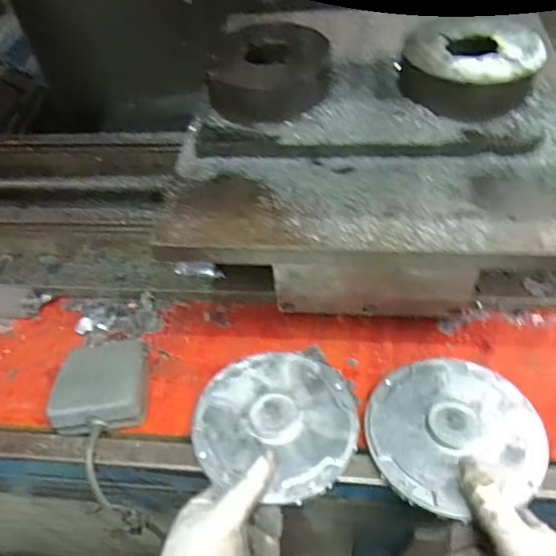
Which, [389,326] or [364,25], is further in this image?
[364,25]

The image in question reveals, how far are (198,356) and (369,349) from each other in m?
0.170

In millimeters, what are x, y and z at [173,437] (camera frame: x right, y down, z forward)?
(-92, 140, 441)

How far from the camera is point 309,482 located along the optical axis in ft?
1.297

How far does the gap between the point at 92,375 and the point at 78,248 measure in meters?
0.176

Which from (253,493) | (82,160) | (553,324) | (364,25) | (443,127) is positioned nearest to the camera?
(253,493)

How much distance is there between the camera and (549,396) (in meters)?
0.444

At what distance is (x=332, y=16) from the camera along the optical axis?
0.607 m

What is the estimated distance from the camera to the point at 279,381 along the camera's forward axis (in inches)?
18.13

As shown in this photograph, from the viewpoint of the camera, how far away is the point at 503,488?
1.236ft

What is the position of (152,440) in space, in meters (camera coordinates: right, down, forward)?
(-0.110, 0.142, 0.441)

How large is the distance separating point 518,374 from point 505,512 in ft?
0.479

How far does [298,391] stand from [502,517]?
0.183 m

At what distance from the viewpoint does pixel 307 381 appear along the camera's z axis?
18.09 inches

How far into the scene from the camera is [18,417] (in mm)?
487

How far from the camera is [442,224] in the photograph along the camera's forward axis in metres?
0.369

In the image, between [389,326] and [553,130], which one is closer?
[553,130]

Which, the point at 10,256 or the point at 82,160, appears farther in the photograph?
the point at 82,160

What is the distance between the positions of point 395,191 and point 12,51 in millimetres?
927

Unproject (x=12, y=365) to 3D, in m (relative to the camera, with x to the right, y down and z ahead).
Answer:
(-0.271, 0.090, 0.514)

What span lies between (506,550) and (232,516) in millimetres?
184

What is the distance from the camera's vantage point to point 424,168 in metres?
0.406

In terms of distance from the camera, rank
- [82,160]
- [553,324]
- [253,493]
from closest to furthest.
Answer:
[253,493]
[553,324]
[82,160]
